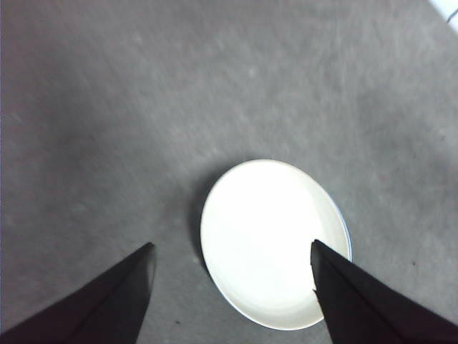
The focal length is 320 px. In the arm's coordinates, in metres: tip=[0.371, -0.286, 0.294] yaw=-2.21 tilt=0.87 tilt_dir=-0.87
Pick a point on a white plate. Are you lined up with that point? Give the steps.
White plate: pixel (266, 211)
Spot straight below the gripper: (171, 312)
Gap right in the picture: about 0.113 m
Gap up in the picture: about 0.124 m
Picture right, in the arm's axes = (cos(yaw), sin(yaw)) = (cos(-2.21), sin(-2.21)) = (-0.597, -0.803)
Picture up, in the arm's axes = (-sin(yaw), cos(yaw)) = (0.803, -0.597)
Move = gap right * picture right + gap up * picture up = 0.113 * (-0.597, -0.803) + 0.124 * (0.803, -0.597) = (0.032, -0.165) m
Target = tip + move = (0.371, -0.286) + (0.032, -0.165) = (0.403, -0.451) m
Distance to move = sqrt(0.032^2 + (-0.165)^2) = 0.168 m
Lined up (within 0.02 m)? 0.168 >= 0.02, so no
